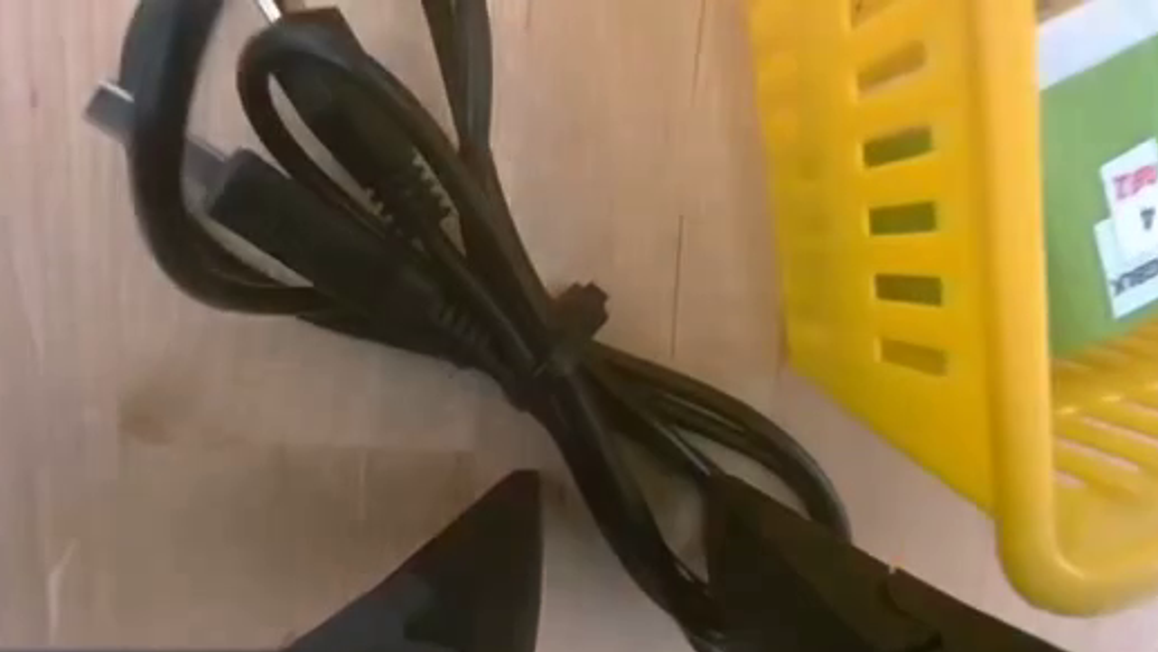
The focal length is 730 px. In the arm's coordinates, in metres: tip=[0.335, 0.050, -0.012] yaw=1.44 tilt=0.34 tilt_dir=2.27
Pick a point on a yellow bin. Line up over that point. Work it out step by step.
Yellow bin: pixel (1100, 444)
Going straight down, the gripper lands at: (613, 528)
Error right in the image ~ 0.047 m
Error up in the image ~ 0.016 m
Image right, in the arm's axes = (cos(yaw), sin(yaw)) = (cos(1.44), sin(1.44)) = (0.130, 0.991)
Image up, in the arm's axes = (-sin(yaw), cos(yaw)) = (-0.991, 0.130)
Move = error right * image right + error up * image up = 0.047 * (0.130, 0.991) + 0.016 * (-0.991, 0.130) = (-0.010, 0.049) m
New position = tip + move = (0.335, 0.050) + (-0.010, 0.049) = (0.325, 0.099) m
Length of the move = sqrt((-0.010)**2 + 0.049**2) = 0.050 m
Already lined up (within 0.02 m)? 0.050 >= 0.02, so no
